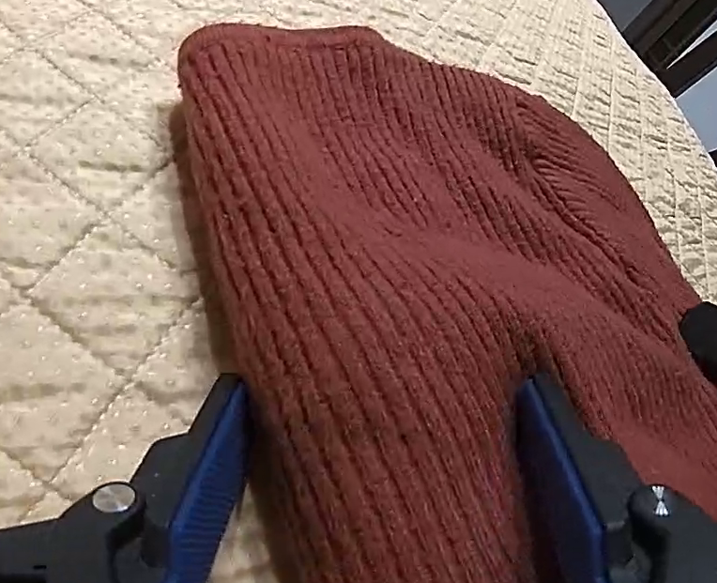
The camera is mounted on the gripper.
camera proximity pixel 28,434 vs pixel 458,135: Pixel 28,434.
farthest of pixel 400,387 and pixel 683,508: Pixel 400,387.
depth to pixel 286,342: 113 millimeters.
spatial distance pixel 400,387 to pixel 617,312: 86 millimeters.
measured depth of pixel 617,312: 159 millimeters.
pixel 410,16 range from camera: 265 millimeters.
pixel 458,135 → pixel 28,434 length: 145 millimeters.
